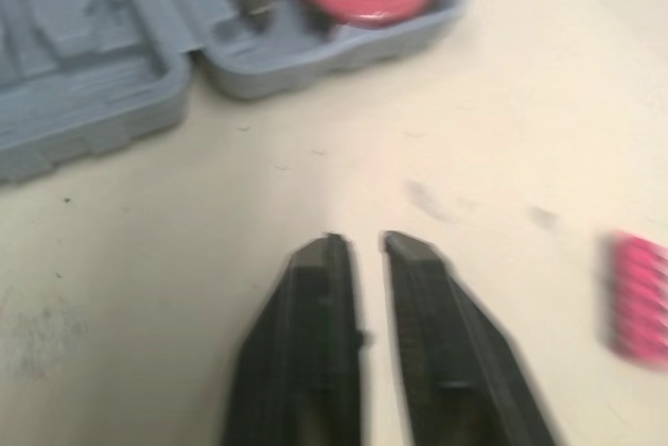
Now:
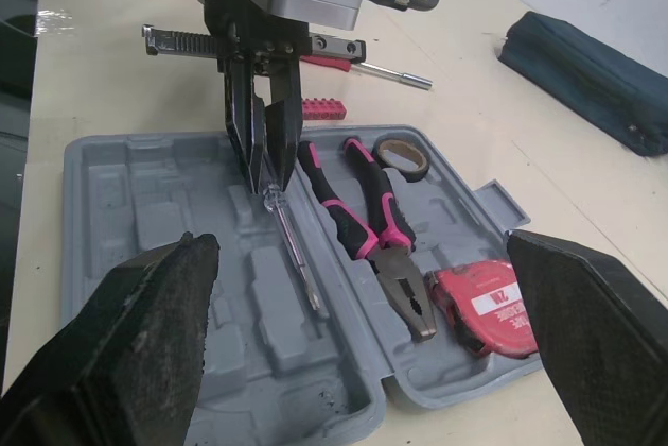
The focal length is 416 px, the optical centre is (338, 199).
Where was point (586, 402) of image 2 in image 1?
on the gripper
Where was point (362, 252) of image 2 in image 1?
out of view
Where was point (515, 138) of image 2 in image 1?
out of view
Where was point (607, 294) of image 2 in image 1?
on the gripper
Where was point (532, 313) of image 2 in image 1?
on the gripper
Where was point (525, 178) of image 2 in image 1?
out of view
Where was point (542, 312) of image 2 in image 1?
on the gripper
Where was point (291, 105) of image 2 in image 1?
out of view
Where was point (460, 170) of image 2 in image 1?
out of view
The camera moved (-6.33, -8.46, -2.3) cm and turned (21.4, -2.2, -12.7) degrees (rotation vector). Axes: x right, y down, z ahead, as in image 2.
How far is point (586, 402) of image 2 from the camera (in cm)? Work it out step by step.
Same point in image 1: it moves with the camera, so can't triangulate
Estimated depth: about 6.9 cm
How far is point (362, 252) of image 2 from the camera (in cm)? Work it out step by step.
Same point in image 1: out of view, so can't triangulate
Estimated depth: about 22.9 cm
